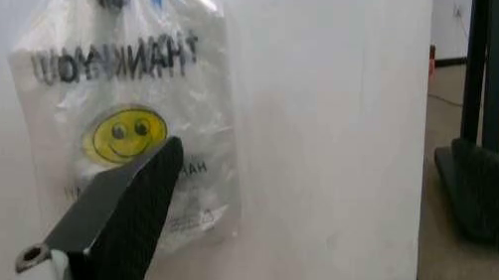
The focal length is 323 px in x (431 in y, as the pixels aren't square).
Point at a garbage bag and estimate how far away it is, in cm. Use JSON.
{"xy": [131, 120], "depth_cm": 48.5}
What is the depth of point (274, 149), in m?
0.563
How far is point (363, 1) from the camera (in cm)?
52.5
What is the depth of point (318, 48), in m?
0.534
